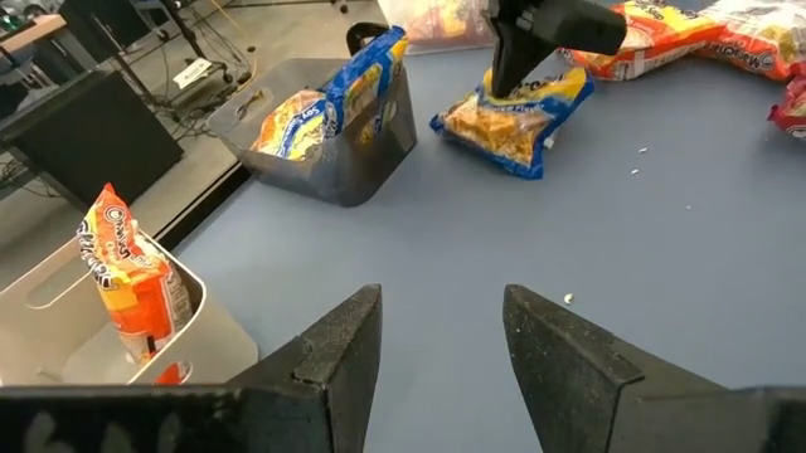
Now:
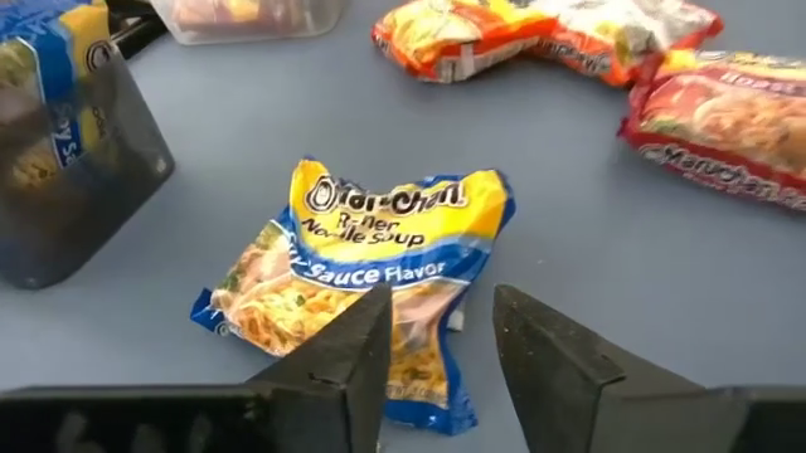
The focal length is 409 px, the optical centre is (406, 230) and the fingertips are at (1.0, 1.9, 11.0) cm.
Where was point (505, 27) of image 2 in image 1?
[675, 35]
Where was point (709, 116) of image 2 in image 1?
out of view
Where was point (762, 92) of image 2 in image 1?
out of view
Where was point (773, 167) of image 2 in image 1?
out of view
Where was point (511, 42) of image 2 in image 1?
[680, 46]
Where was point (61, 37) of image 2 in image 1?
[390, 60]
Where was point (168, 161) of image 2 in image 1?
[414, 140]
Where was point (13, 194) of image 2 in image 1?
[356, 148]
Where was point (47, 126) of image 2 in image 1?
[374, 111]
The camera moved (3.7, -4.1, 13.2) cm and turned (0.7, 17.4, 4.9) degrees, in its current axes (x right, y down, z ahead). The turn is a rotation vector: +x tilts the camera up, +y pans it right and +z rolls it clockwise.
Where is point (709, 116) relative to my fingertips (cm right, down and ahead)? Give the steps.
In image 1: out of view, so can't triangulate
Depth ~ 20.7 cm
Right of the camera ~ 15.5 cm
Down from the camera ~ -5.9 cm
From the fingertips = (right, down, depth) - fingertips = (15.5, -5.9, 20.7) - (1.0, 1.9, 11.0) = (14.5, -7.8, 9.7) cm
Is that point where the fingertips would close? no
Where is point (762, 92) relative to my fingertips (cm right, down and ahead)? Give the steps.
In image 1: out of view, so can't triangulate
Depth ~ 20.9 cm
Right of the camera ~ 18.4 cm
Down from the camera ~ -7.2 cm
From the fingertips = (right, down, depth) - fingertips = (18.4, -7.2, 20.9) - (1.0, 1.9, 11.0) = (17.4, -9.1, 9.9) cm
Is that point where the fingertips would close? no
